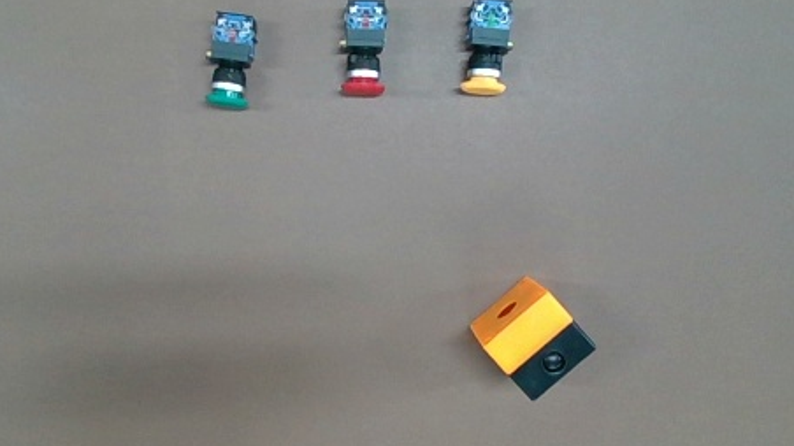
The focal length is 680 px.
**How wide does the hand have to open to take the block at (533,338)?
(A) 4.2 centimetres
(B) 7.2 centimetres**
(B)

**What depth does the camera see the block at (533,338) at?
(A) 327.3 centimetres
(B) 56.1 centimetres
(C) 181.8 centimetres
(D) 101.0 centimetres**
(B)

